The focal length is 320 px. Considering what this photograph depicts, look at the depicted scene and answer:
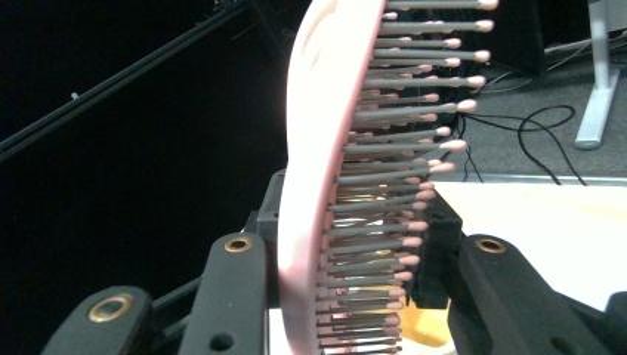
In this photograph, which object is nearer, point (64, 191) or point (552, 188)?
point (552, 188)

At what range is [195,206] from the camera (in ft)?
3.98

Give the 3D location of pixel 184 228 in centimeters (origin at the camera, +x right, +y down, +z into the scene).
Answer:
(-47.9, 19.2, 119.4)

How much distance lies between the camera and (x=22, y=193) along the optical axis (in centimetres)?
88.6

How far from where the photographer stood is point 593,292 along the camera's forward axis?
0.26 meters

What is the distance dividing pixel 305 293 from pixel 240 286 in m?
0.02

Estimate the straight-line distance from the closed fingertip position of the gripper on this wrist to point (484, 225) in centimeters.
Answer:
31.8

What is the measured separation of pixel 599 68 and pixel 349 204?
1.66 metres

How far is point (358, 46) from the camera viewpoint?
61 millimetres

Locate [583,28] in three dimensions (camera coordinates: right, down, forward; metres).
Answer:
(1.183, -0.647, 1.398)

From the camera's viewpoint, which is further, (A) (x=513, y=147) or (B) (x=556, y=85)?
(B) (x=556, y=85)

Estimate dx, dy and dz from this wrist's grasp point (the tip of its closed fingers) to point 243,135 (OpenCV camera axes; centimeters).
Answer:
(-29.3, -17.6, 119.9)

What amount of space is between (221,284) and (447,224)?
52 millimetres

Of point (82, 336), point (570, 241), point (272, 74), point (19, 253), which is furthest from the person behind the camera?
point (272, 74)

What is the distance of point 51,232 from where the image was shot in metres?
0.94

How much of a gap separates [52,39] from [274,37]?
731mm

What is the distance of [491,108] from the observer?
5.213 ft

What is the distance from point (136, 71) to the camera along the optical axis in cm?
103.8

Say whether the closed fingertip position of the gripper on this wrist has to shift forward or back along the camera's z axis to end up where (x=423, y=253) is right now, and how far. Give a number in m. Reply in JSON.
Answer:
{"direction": "back", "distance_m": 0.034}

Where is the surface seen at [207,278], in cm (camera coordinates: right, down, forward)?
(-2.1, 2.0, 6.3)

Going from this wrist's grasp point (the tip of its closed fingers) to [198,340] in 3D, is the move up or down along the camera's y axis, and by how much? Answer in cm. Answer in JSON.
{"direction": "down", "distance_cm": 1.9}

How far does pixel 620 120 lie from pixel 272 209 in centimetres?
155.8

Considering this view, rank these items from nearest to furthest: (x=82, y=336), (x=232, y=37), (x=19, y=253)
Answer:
(x=82, y=336), (x=19, y=253), (x=232, y=37)

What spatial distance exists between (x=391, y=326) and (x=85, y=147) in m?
1.14

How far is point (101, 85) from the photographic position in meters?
0.98

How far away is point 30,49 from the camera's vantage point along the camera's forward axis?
895mm

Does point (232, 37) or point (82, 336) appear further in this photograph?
point (232, 37)
